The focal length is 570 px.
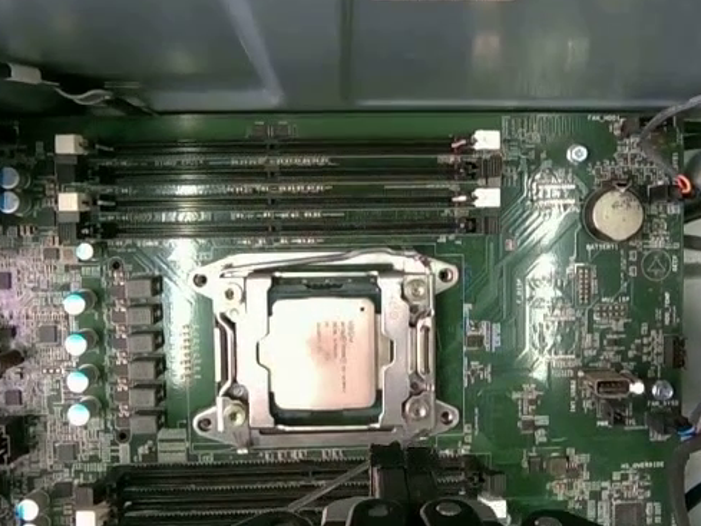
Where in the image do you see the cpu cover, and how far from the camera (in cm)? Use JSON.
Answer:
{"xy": [403, 337], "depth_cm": 21.4}

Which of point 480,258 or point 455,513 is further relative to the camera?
point 480,258

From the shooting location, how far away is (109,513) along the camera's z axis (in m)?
0.21

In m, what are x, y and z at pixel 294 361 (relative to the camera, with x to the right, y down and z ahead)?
(-0.021, 0.037, 0.213)

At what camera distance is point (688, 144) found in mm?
232

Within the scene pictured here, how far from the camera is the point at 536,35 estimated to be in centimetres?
13.6

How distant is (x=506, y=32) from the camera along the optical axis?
0.438 ft

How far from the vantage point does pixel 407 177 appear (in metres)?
0.21

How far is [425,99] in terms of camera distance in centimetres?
20.6

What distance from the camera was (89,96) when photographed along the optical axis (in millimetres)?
195

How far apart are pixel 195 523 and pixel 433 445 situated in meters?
0.10

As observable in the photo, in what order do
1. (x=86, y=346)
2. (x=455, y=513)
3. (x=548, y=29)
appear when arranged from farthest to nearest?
(x=86, y=346) → (x=548, y=29) → (x=455, y=513)

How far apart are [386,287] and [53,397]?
13.4cm

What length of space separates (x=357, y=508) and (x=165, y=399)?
13.4cm

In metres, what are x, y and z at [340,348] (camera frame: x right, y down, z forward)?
(-0.004, 0.032, 0.213)

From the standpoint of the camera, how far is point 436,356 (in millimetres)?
221

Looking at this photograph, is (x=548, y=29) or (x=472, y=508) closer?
(x=472, y=508)

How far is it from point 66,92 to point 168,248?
0.210ft
